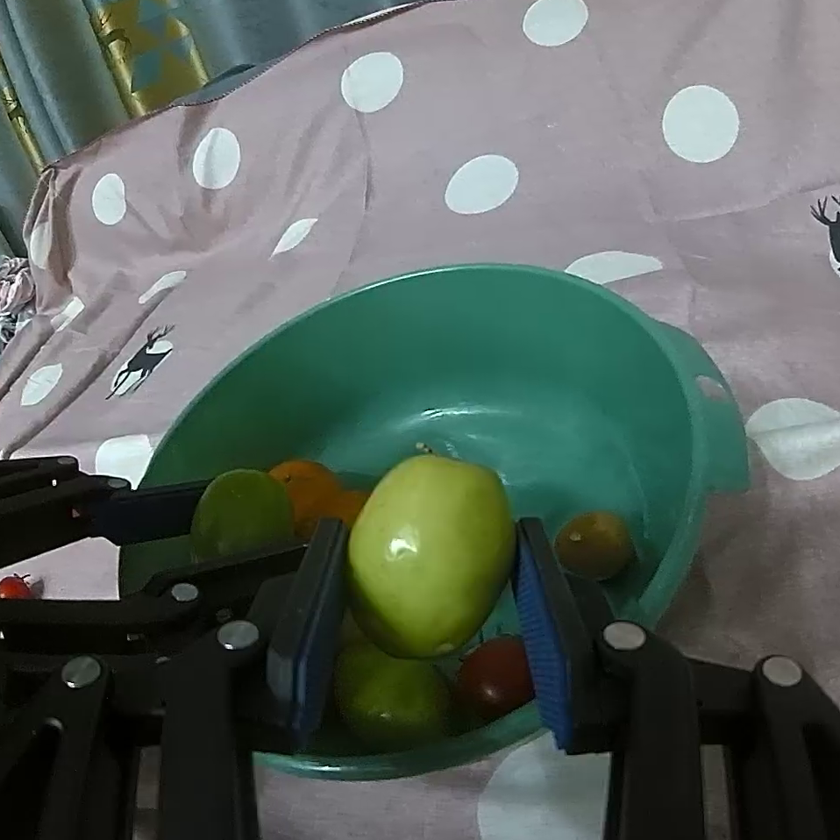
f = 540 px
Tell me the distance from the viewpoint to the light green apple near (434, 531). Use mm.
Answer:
98 millimeters
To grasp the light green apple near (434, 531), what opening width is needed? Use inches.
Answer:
1.3 inches
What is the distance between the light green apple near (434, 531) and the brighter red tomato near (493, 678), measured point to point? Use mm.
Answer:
84 millimeters
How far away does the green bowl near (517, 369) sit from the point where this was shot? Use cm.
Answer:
24.2 centimeters
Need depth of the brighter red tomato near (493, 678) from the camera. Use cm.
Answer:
15.1 centimeters
